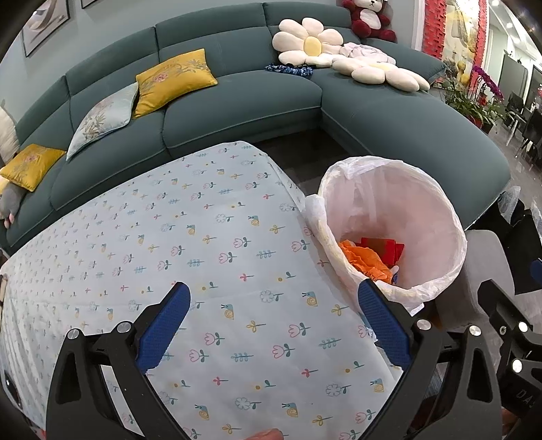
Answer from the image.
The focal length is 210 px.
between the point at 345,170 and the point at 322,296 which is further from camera I'd go with the point at 345,170.
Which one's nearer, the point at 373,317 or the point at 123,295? The point at 373,317 is the nearer one.
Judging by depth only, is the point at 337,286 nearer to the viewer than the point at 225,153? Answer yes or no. Yes.
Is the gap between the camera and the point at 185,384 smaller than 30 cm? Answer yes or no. Yes.
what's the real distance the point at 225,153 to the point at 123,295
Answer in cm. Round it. Around 33 cm.
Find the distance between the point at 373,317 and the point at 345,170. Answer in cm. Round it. Close to 27 cm.
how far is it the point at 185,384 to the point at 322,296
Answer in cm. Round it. About 20 cm apart.
